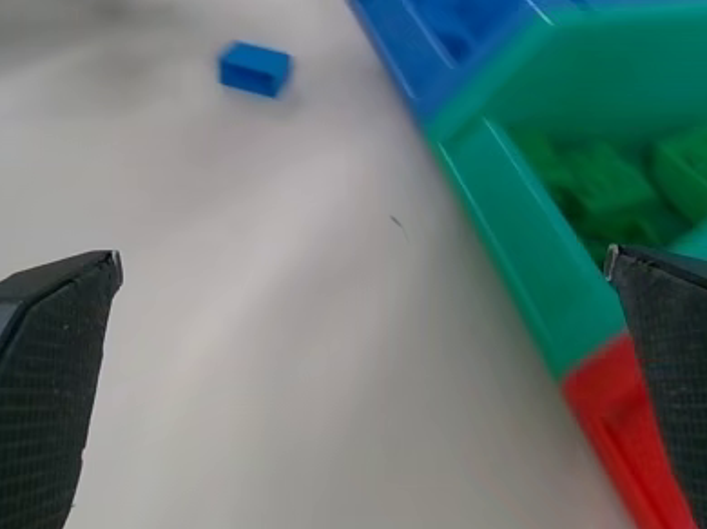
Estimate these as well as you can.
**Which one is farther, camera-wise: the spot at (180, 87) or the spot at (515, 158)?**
Looks like the spot at (180, 87).

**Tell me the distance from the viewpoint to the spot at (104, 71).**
The spot at (104, 71) sits about 13.4 inches away.

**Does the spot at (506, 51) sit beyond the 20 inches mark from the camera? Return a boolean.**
false

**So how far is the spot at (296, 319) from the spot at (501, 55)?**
About 4.8 inches, straight-line.

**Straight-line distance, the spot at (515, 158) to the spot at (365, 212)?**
Close to 2.7 inches.

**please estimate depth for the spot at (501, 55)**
About 10.2 inches from the camera.

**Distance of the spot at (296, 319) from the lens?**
The camera is 10.0 inches from the spot at (296, 319).

